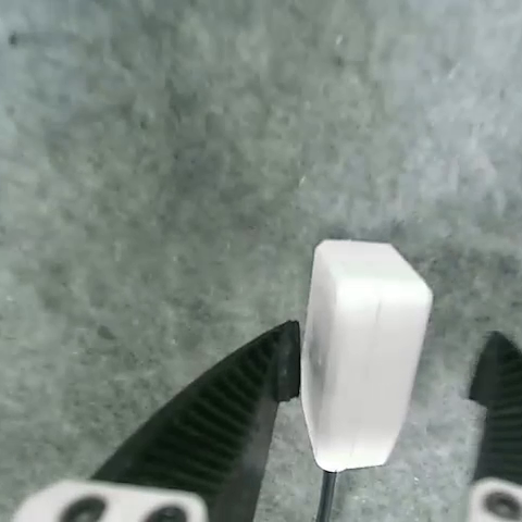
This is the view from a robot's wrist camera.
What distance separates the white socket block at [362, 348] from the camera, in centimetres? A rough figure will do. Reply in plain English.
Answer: The range from the camera to the white socket block at [362, 348] is 11 centimetres.
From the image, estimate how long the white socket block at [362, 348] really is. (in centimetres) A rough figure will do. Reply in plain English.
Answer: The maximum extent of the white socket block at [362, 348] is roughly 6 centimetres.
